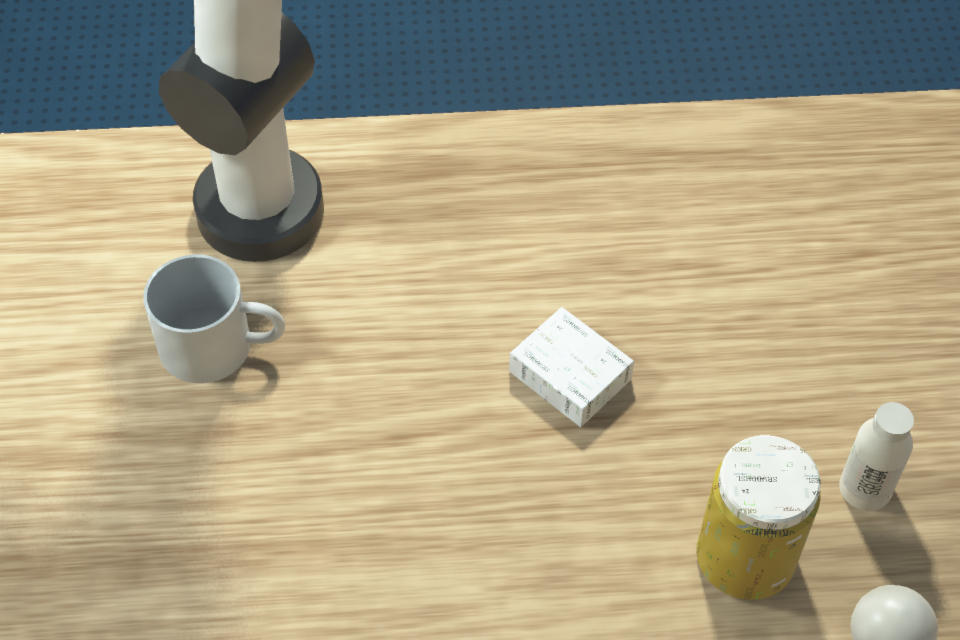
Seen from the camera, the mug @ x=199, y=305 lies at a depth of 1.46 meters.
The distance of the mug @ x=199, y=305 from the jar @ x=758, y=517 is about 0.56 meters.
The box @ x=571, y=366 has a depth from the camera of 1.39 meters.
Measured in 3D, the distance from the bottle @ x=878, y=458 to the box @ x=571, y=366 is 0.28 meters.
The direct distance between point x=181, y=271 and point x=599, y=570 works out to 0.45 meters.
